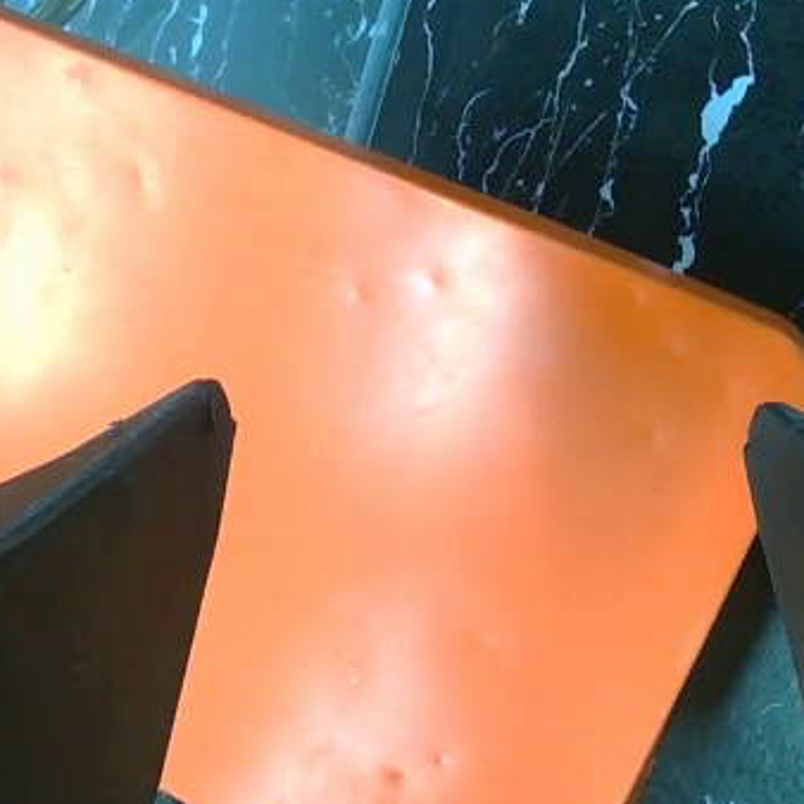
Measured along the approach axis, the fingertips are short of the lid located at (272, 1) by 34.0cm.
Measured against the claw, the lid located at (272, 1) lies left.
